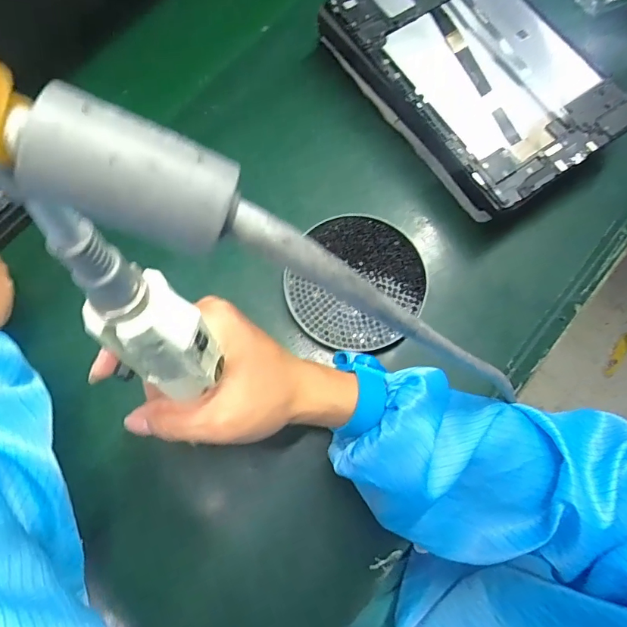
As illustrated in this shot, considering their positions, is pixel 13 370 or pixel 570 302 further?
pixel 570 302

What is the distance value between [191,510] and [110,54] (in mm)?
432

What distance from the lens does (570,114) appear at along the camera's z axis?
0.363m

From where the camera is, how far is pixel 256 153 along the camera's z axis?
0.428 m

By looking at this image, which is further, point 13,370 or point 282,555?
point 282,555

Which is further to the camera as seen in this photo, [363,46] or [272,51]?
[272,51]

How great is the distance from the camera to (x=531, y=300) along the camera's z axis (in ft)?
1.243

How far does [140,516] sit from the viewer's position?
340 millimetres

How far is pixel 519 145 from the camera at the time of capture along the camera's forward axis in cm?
35.6

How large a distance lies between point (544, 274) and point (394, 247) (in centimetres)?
12.7

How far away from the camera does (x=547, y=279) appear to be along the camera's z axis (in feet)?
1.230

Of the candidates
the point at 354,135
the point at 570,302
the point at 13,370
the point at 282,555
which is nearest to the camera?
the point at 13,370

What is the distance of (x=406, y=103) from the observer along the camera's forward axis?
0.371 m

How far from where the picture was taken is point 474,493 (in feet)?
0.998

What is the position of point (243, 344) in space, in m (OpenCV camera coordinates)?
(-0.038, 0.016, 0.244)

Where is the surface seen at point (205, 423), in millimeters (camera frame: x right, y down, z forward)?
(-53, 55, 225)

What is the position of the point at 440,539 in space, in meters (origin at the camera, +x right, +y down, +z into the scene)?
(0.089, 0.159, 0.321)

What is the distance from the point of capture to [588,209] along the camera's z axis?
0.385 metres

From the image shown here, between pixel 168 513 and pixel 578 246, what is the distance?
391 millimetres

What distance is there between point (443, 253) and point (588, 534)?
9.08 inches

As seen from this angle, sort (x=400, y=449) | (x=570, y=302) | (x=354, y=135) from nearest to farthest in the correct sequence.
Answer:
1. (x=400, y=449)
2. (x=570, y=302)
3. (x=354, y=135)

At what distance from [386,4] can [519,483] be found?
39.2 centimetres

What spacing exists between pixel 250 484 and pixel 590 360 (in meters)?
0.917
